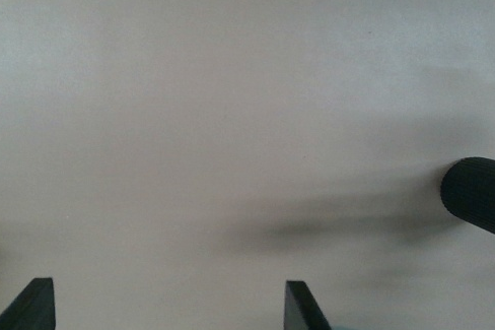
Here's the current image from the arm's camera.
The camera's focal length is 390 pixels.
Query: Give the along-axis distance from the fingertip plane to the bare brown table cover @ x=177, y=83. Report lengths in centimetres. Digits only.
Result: 40.7
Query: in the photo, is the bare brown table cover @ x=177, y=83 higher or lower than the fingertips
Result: higher
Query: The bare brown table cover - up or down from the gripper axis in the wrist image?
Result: up
